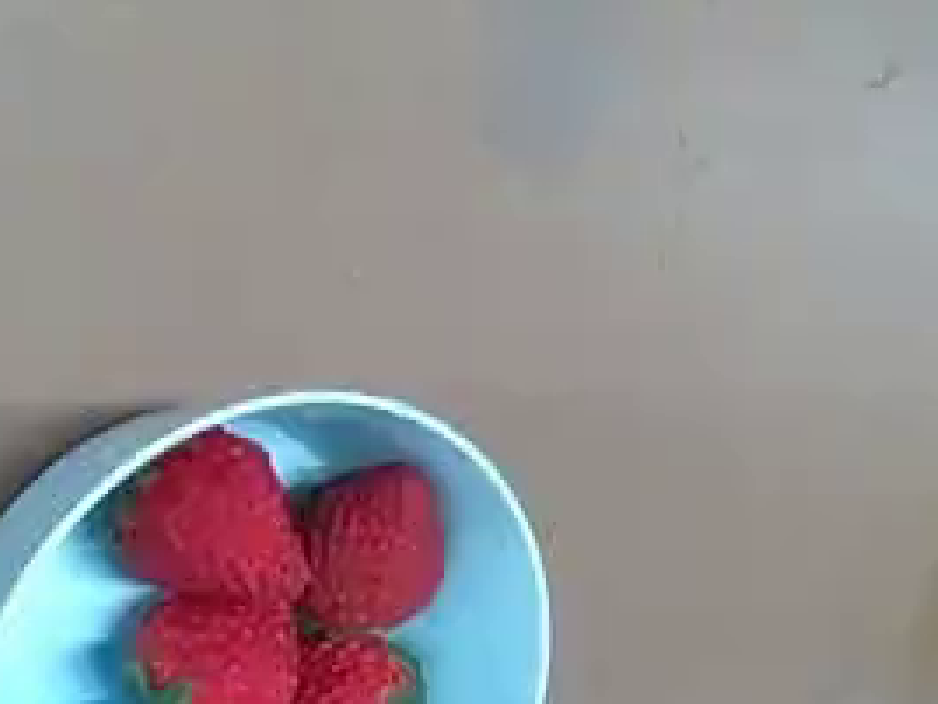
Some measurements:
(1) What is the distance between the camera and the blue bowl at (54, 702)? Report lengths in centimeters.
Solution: ~25 cm
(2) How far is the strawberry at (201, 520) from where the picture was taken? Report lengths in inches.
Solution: ~9 in
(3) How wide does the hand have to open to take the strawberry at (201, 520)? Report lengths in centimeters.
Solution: ~3 cm
